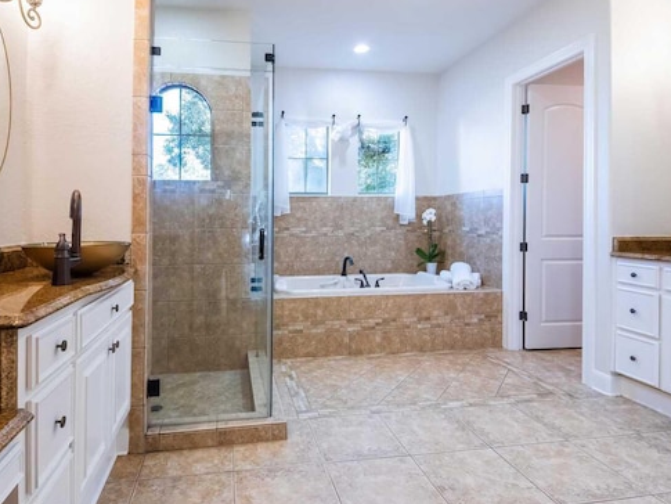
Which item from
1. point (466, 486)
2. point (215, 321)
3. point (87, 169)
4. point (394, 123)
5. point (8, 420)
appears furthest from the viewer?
point (394, 123)

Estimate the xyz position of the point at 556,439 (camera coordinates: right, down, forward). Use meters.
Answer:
(1.12, 0.95, 2.59)

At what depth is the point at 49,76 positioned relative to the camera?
2.57m

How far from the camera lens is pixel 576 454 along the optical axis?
2.41 metres

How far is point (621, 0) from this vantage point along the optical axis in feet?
10.7

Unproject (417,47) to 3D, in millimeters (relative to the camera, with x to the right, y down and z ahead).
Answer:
(787, -1950, 5086)

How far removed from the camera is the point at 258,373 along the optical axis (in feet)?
11.1

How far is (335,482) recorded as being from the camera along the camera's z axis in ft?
7.28

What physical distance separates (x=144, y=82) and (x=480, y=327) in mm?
3264

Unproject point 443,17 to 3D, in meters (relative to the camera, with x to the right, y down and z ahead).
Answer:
(0.88, -1.91, 4.32)

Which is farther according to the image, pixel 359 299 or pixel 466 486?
pixel 359 299

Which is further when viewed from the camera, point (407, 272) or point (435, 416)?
point (407, 272)

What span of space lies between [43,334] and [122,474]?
1224mm

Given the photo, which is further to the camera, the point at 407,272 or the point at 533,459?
the point at 407,272

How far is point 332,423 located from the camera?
2.90 meters

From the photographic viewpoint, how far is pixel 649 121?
3.27 m

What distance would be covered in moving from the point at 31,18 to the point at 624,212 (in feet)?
10.9

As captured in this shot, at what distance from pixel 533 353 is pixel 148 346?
3106 millimetres

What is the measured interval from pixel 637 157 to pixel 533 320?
1732mm

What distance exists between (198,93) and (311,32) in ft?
5.09

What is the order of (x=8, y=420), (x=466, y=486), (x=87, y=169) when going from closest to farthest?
(x=8, y=420) → (x=466, y=486) → (x=87, y=169)

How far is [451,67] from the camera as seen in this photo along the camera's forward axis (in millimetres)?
5683

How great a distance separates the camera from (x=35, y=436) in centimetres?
135
